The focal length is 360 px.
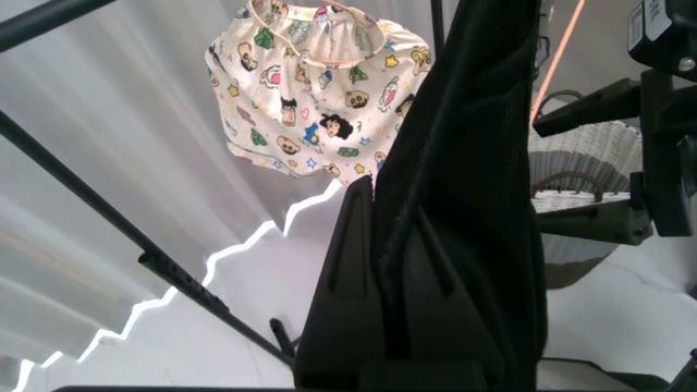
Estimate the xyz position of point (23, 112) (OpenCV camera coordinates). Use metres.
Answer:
(-0.901, -0.241, 0.958)

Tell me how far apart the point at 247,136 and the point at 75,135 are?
0.66 m

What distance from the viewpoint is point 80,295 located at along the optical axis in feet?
4.49

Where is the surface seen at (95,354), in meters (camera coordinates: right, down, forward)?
(-1.025, 0.629, 1.407)

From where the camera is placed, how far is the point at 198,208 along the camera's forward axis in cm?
144.8

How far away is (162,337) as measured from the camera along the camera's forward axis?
137.9 cm

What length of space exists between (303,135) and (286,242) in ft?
2.92

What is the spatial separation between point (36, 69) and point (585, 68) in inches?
77.27

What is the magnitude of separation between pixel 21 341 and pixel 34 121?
0.93m

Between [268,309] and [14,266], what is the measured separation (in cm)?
86.4

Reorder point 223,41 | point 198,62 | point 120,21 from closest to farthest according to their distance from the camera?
point 223,41 → point 120,21 → point 198,62

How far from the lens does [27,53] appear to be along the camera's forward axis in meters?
0.90

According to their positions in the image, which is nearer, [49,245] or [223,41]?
[223,41]

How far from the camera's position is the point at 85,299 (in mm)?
1393

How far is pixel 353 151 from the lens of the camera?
0.72 metres

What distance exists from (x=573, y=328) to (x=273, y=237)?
1.15m

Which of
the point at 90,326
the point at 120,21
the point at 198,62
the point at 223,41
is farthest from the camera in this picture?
the point at 90,326

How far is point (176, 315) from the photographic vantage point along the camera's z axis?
1.43 metres

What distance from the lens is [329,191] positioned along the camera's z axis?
5.429 feet

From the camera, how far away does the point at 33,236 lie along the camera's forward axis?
1152 millimetres

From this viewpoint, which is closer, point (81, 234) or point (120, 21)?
point (120, 21)

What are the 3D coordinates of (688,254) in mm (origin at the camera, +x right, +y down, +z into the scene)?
(1071, 172, 1099)
